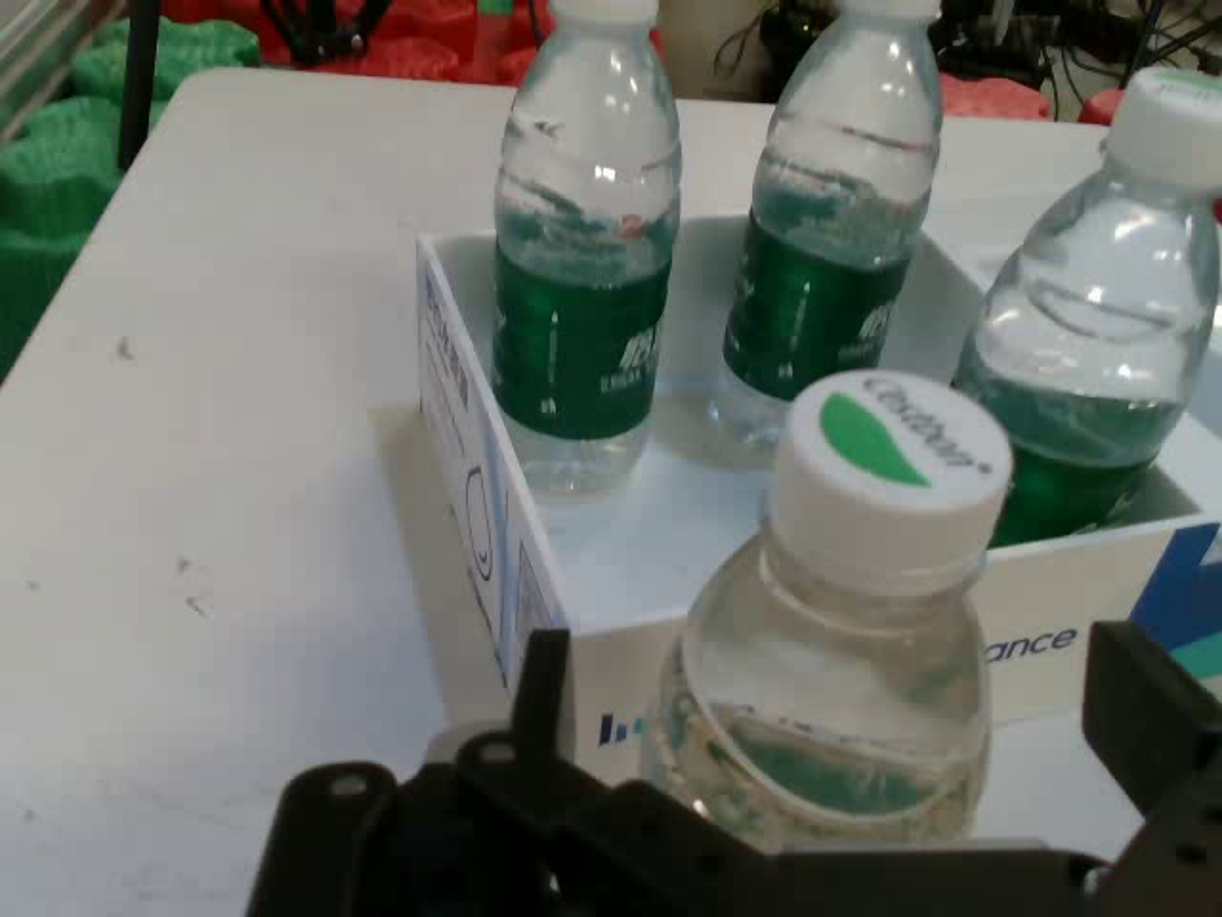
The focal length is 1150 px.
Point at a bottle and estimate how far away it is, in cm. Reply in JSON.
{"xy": [587, 186], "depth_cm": 34.3}
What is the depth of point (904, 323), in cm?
46.7
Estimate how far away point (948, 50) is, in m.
1.92
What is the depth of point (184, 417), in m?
0.45
